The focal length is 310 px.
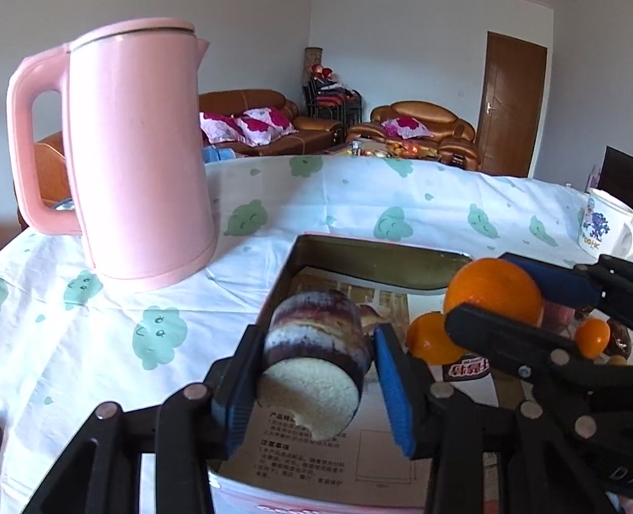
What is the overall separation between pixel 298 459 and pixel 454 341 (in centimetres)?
9.9

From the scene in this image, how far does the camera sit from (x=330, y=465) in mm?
133

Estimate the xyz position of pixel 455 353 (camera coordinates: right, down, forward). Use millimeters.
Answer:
(90, 63, 179)

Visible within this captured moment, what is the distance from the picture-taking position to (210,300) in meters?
0.24

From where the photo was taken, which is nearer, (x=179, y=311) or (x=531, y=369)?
(x=531, y=369)

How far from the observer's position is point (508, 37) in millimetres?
2746

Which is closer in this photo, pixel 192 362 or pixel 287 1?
pixel 192 362

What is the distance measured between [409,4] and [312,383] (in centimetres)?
480.4

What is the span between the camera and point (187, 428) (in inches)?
2.43

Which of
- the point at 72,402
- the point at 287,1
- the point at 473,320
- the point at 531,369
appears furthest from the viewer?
the point at 287,1

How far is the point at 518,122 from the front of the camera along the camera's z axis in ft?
10.74

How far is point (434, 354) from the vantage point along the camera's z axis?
0.585 ft

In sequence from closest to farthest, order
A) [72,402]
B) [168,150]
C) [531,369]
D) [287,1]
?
[531,369]
[72,402]
[168,150]
[287,1]

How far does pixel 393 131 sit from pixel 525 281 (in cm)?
351.7

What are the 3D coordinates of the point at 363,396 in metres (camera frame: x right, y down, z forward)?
(0.028, 0.084, 0.172)

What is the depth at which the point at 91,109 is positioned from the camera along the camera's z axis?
16.6cm

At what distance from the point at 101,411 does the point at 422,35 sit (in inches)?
184.27

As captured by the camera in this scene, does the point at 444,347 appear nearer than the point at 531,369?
No

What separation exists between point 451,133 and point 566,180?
1516 mm

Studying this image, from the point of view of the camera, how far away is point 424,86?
11.788 ft

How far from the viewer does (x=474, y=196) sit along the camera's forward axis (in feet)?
1.35

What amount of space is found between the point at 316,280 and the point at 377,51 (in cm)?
452.8

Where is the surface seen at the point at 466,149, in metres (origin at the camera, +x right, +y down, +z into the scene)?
(1.663, -1.194, 2.991)
